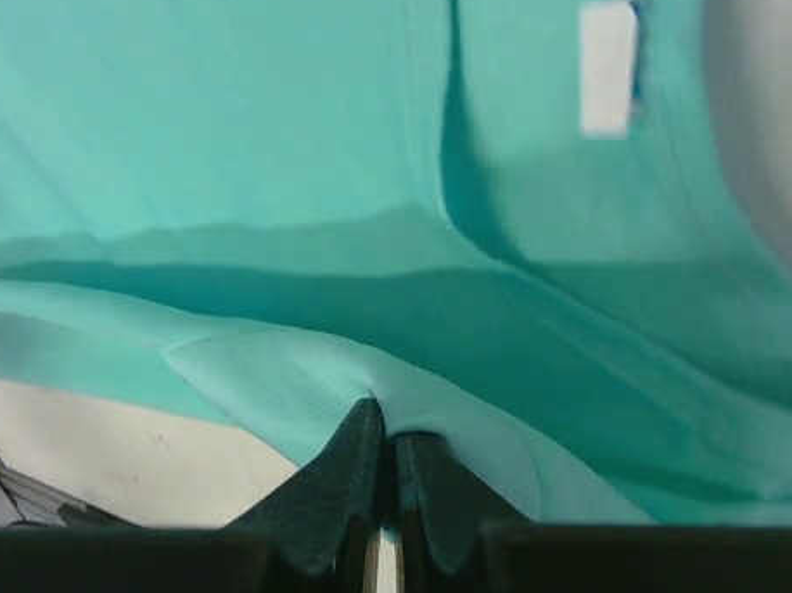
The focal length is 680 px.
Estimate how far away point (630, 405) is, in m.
0.19
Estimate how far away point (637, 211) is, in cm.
15.9
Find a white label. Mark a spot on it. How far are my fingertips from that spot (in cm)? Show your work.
Where the fingertips would meet: at (387, 417), depth ≈ 14.9 cm
White label: at (607, 68), depth ≈ 14.6 cm
Forward = object depth − fingertip depth = 14.6 − 14.9 = -0.3 cm
Right of the fingertips ≈ 4.7 cm
Down from the fingertips ≈ -7.5 cm
Total distance = √(forward² + right² + down²) = √((-0.3)² + 4.7² + (-7.5)²) = 8.9 cm
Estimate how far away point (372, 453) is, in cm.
11.3
